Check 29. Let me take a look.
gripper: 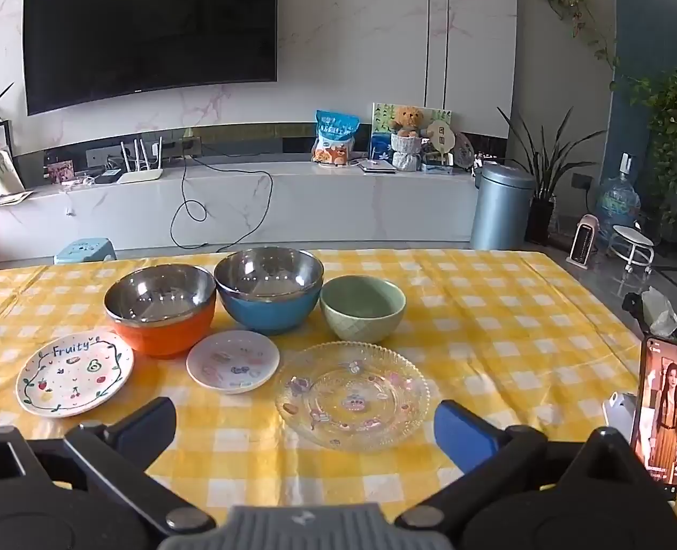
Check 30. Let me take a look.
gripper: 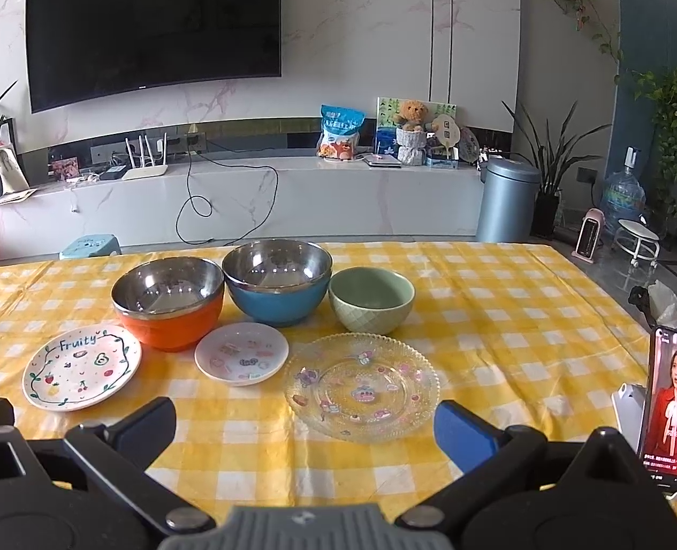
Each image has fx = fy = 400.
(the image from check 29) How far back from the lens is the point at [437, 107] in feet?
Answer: about 5.6 ft
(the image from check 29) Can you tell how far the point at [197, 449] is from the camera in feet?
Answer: about 1.0 ft
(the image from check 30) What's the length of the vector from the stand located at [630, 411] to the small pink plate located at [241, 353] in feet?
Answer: about 1.3 ft
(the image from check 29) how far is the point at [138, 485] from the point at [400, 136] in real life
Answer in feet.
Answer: about 5.5 ft
